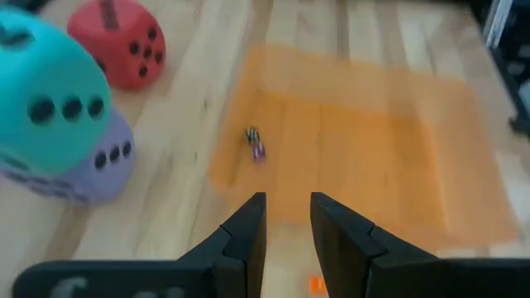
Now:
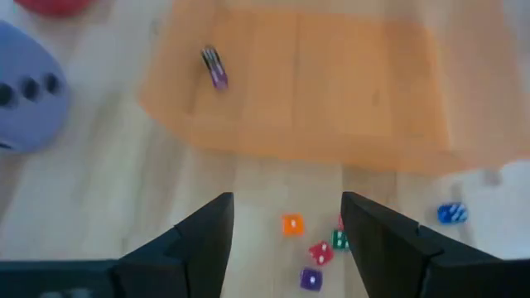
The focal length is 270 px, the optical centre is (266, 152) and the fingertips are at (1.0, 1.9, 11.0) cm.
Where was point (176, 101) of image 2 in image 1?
[222, 170]
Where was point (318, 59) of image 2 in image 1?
[337, 143]
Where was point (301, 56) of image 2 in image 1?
[324, 139]
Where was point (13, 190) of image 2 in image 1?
[81, 236]
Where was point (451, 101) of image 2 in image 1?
[447, 187]
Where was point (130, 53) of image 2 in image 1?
[185, 125]
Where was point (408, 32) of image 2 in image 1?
[409, 125]
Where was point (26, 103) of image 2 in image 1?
[110, 164]
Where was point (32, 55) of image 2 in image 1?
[120, 128]
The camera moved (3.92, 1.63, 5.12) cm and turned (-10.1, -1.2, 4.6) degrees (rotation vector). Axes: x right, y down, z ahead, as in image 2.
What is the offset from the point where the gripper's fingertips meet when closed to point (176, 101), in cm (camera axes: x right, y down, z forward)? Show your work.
In image 1: (222, 170)
Lens distortion: small
With the camera's turn undone = (222, 170) rotated by (10.1, 1.2, -4.6) degrees = (227, 126)
Parallax in x = 227 - 176 = 51 px
Pixels from centre = 227 - 266 = -39 px
Depth = (focal length × move right - pixels from centre × move ahead) / parallax = (270 × 3.92 - (-39) × 5.12) / 51 = (1058.4 - (-199.68)) / 51 = 1258.08 / 51 = 24.7 cm
Right of the camera = (x - centre x) × depth / focal length = (176 - 266) × 24.7 / 270 = -8.2 cm
Down from the camera = (y - centre y) × depth / focal length = (101 - 152) × 24.7 / 270 = -4.7 cm
Offset = (right, down, depth) - fingertips = (-8.2, -4.7, 24.7) - (1.0, 1.9, 11.0) = (-9.2, -6.6, 13.7) cm
Between the fingers? no
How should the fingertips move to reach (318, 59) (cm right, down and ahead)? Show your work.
In image 1: (337, 143)
Lens distortion: small
With the camera's turn undone = (337, 143) rotated by (10.1, 1.2, -4.6) degrees = (342, 88)
Parallax in y = 88 - 59 = 29 px
Pixels from centre = 88 - 152 = -64 px
Depth = (focal length × move down - pixels from centre × move ahead) / parallax = (270 × 1.63 - (-64) × 5.12) / 29 = (440.1 - (-327.68)) / 29 = 767.78 / 29 = 26.5 cm
Right of the camera = (x - centre x) × depth / focal length = (318 - 266) × 26.5 / 270 = 5.1 cm
Down from the camera = (y - centre y) × depth / focal length = (59 - 152) × 26.5 / 270 = -9.1 cm
Offset = (right, down, depth) - fingertips = (5.1, -9.1, 26.5) - (1.0, 1.9, 11.0) = (4.1, -11.0, 15.5) cm
Between the fingers? no
